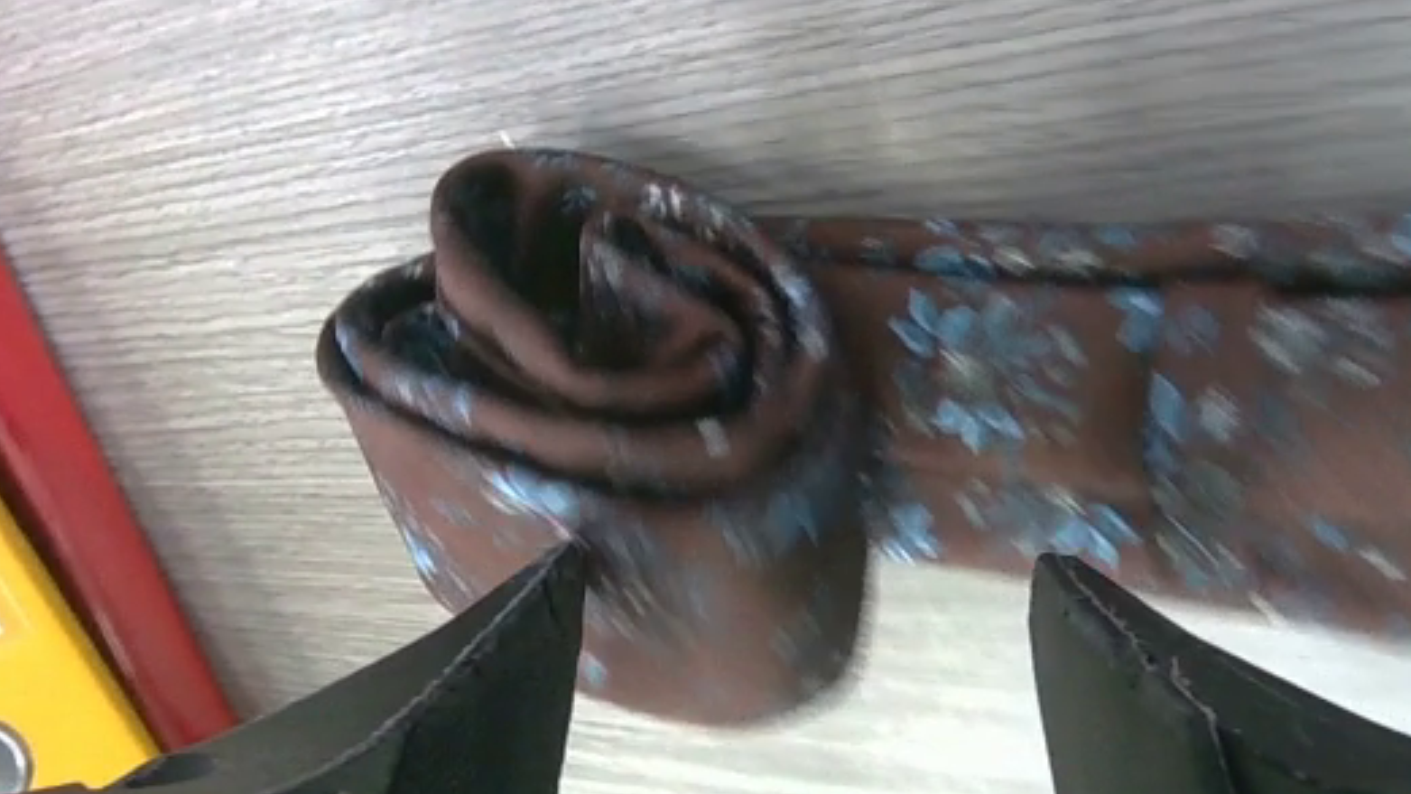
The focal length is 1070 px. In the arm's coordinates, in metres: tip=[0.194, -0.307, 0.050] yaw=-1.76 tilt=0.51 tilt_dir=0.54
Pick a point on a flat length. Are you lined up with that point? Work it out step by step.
Flat length: at (1271, 397)
Going straight down, the gripper lands at: (828, 559)
Offset right in the image ≈ 0.055 m
Offset up in the image ≈ 0.029 m
Image right, in the arm's axes = (cos(yaw), sin(yaw)) = (cos(-1.76), sin(-1.76)) = (-0.188, -0.982)
Image up, in the arm's axes = (-sin(yaw), cos(yaw)) = (0.982, -0.188)
Move = offset right × image right + offset up × image up = 0.055 × (-0.188, -0.982) + 0.029 × (0.982, -0.188) = (0.018, -0.059) m
Goal = tip + move = (0.194, -0.307) + (0.018, -0.059) = (0.212, -0.366) m
Distance to move = √(0.018² + (-0.059)²) = 0.062 m
Lined up (within 0.02 m)? 0.062 ≥ 0.02, so no
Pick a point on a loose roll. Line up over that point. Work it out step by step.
Loose roll: at (613, 375)
Going straight down, the gripper lands at: (828, 559)
Offset right in the image ≈ -0.031 m
Offset up in the image ≈ 0.026 m
Image right, in the arm's axes = (cos(yaw), sin(yaw)) = (cos(-1.76), sin(-1.76)) = (-0.188, -0.982)
Image up, in the arm's axes = (-sin(yaw), cos(yaw)) = (0.982, -0.188)
Move = offset right × image right + offset up × image up = -0.031 × (-0.188, -0.982) + 0.026 × (0.982, -0.188) = (0.031, 0.026) m
Goal = tip + move = (0.194, -0.307) + (0.031, 0.026) = (0.225, -0.281) m
Distance to move = √(0.031² + 0.026²) = 0.040 m
Lined up to begin with (within 0.02 m)? 0.040 ≥ 0.02, so no
